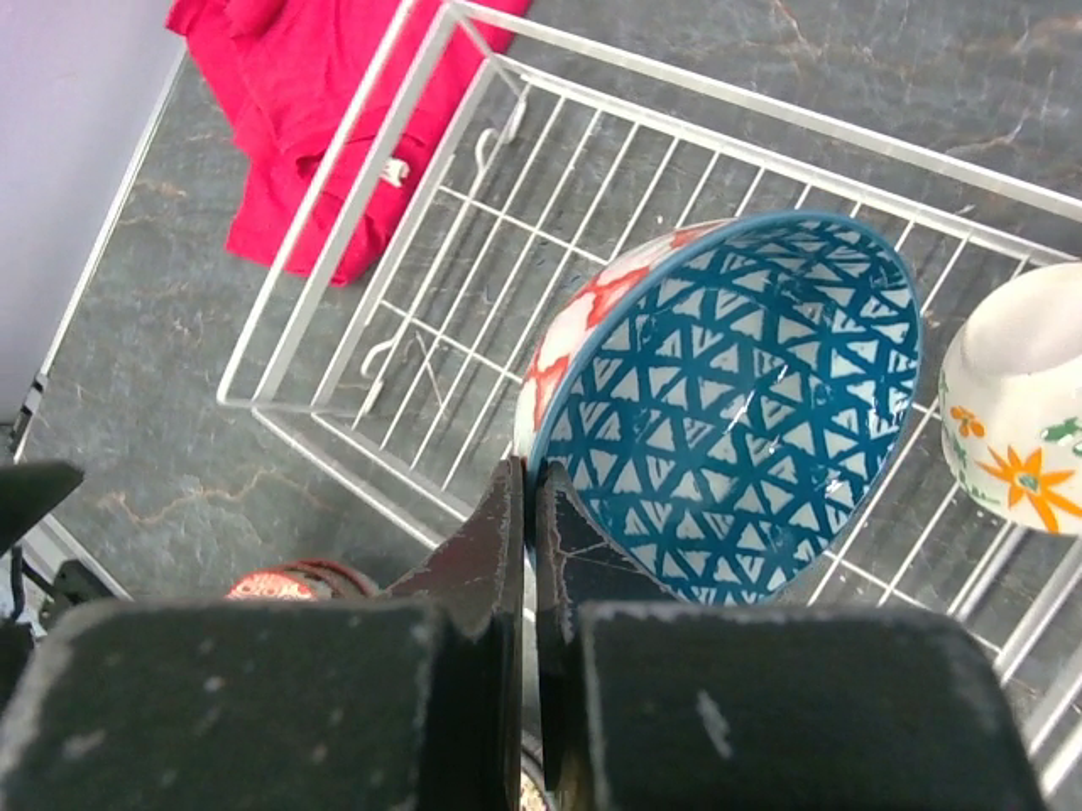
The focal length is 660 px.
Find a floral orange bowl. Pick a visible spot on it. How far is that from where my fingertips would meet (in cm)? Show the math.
Where the fingertips would meet: at (532, 482), depth: about 14.9 cm
Floral orange bowl: at (1011, 364), depth: about 24.1 cm
Ahead = object depth - fingertip depth = 24.1 - 14.9 = 9.2 cm
Right of the fingertips: about 17.6 cm
Down from the fingertips: about -3.3 cm
Distance = sqrt(ahead^2 + right^2 + down^2) = sqrt(9.2^2 + 17.6^2 + (-3.3)^2) = 20.1 cm
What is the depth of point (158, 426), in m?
0.570
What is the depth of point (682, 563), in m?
0.191
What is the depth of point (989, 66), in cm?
35.6
